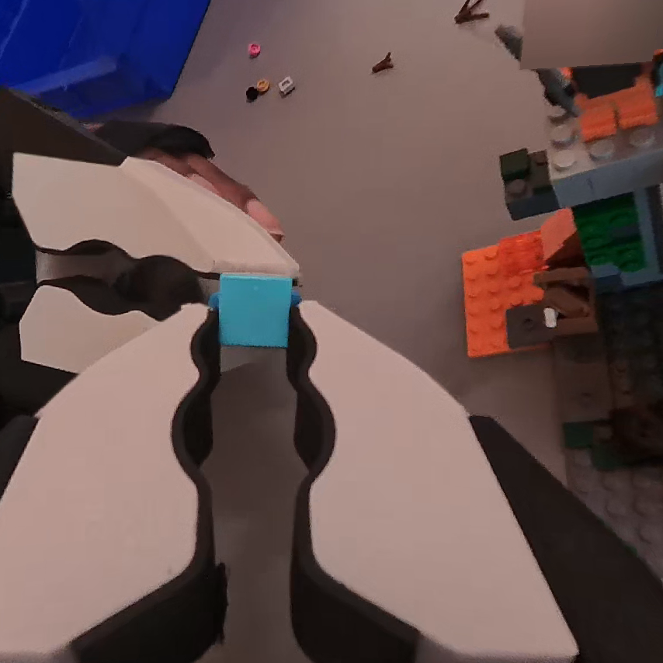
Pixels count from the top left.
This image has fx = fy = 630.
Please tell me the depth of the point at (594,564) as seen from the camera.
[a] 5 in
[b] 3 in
b

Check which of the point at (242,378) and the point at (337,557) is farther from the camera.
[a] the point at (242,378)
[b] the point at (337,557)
a

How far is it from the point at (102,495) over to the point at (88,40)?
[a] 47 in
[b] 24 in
b

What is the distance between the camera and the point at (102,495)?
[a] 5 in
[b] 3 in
b

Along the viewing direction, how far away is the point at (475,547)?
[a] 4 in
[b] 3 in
b

